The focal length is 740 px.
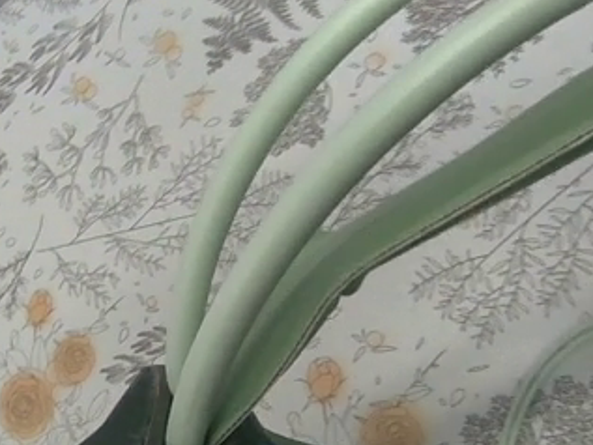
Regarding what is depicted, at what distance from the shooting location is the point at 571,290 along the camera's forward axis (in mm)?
319

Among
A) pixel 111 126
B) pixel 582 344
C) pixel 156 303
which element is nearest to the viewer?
pixel 582 344

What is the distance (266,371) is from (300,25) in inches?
12.32

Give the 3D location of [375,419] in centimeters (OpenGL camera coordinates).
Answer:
(3.5, -8.9, -33.0)

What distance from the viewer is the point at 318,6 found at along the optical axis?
0.393 metres

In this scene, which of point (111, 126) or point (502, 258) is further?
point (111, 126)

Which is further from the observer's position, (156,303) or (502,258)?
(156,303)

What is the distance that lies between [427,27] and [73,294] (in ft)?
0.753

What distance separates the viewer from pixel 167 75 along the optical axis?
0.414m

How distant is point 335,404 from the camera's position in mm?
337

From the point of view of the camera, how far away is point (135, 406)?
11.5 cm

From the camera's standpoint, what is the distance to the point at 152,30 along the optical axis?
42.5cm

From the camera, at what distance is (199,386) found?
104 millimetres

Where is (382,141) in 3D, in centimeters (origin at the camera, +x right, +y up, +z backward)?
(1.1, 1.1, -10.2)

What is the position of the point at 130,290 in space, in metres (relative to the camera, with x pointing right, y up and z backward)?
(-0.090, -0.037, -0.388)

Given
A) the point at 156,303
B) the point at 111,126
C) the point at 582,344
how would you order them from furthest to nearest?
1. the point at 111,126
2. the point at 156,303
3. the point at 582,344

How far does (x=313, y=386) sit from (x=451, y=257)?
86mm

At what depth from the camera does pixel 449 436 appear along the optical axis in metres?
0.318

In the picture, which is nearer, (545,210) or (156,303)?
(545,210)

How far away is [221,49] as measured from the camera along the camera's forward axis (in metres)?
0.406

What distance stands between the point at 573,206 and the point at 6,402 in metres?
0.309

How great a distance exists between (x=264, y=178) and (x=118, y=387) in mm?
134

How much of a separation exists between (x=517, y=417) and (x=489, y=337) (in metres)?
0.035
